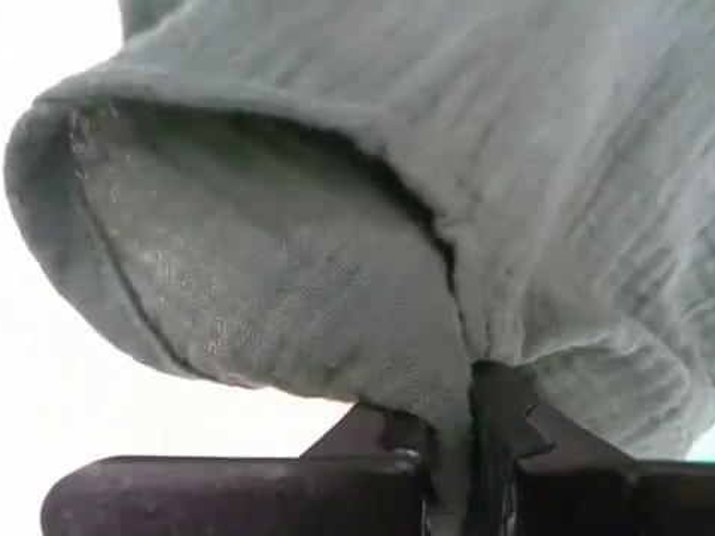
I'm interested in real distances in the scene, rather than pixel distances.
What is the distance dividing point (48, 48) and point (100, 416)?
0.113 meters

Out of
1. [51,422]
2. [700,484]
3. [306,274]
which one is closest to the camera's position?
[700,484]

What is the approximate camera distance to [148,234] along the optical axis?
0.308 ft

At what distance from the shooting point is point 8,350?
149 millimetres

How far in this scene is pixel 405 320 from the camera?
0.087m

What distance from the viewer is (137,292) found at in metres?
0.096

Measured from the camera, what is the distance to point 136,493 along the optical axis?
36 mm

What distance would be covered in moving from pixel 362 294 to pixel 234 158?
0.120 feet

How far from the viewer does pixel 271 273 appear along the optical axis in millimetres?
90

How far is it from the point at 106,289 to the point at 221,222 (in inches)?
1.09

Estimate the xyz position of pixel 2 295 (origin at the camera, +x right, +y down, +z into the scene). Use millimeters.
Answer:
(-104, 8, 144)

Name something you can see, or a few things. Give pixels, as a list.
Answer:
- green-grey cloth (492, 194)

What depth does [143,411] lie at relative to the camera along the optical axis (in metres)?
0.163

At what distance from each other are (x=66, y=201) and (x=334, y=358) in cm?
6.1

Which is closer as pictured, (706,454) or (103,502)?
(103,502)

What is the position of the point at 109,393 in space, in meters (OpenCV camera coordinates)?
(-0.081, 0.041, 0.159)

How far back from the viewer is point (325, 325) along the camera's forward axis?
3.45 inches

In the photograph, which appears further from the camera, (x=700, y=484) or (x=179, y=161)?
(x=179, y=161)
